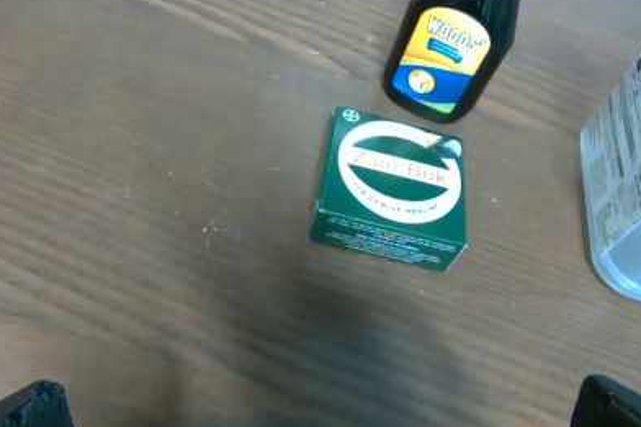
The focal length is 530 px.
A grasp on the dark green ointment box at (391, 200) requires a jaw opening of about 2.5 inches.
